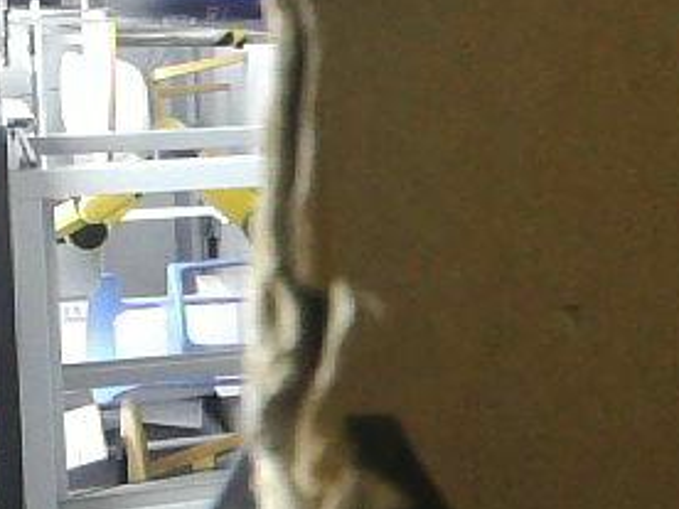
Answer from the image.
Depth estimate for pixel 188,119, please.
about 5729 mm
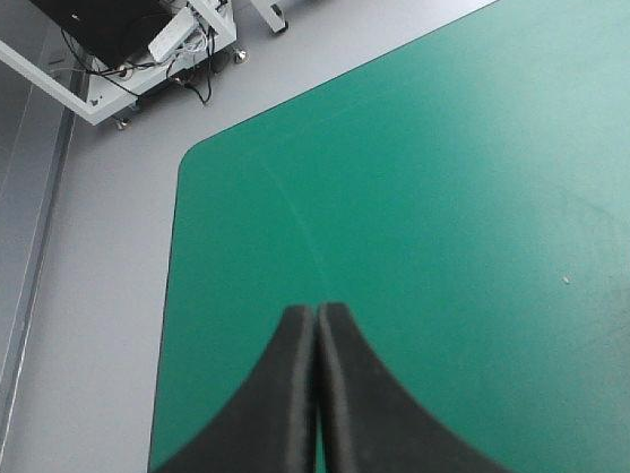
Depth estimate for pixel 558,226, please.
about 408 mm
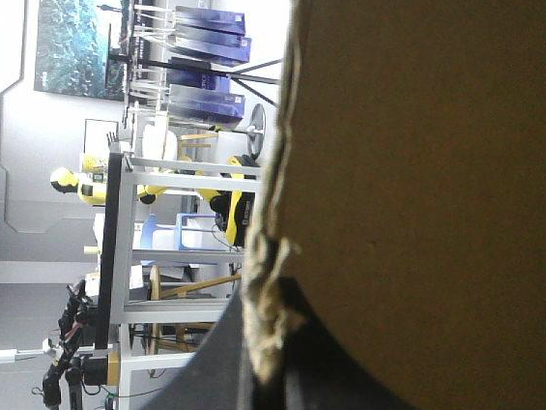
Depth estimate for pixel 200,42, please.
about 2357 mm
